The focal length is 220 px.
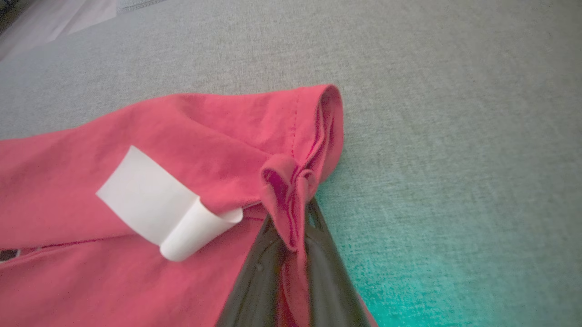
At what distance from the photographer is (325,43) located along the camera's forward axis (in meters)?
0.146

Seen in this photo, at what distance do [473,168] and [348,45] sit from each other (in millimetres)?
104

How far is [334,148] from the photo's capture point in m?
0.102

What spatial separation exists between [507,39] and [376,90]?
0.097 m

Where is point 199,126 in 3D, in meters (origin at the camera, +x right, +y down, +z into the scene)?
(-0.044, -0.027, 0.107)

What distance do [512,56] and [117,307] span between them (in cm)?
24.2

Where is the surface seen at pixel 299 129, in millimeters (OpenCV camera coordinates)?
(4, -24, 102)

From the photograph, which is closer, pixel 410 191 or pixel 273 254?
pixel 273 254

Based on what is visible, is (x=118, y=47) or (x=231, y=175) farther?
(x=118, y=47)

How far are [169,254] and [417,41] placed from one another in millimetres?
180

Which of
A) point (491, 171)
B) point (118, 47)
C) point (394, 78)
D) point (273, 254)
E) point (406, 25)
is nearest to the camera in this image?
point (273, 254)

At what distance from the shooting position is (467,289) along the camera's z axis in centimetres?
8.0

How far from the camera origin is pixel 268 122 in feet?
0.363

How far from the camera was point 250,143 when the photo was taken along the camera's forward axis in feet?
0.360

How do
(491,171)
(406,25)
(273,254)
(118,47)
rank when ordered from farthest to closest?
1. (118,47)
2. (406,25)
3. (491,171)
4. (273,254)

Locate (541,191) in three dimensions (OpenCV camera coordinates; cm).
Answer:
(10.7, 0.4, 9.0)

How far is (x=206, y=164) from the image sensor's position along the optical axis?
102 mm

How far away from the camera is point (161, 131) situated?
4.17 inches

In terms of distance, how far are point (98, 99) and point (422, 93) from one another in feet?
0.684

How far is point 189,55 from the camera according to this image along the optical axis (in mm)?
159

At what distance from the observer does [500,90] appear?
0.373 ft

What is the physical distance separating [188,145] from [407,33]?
0.152 meters
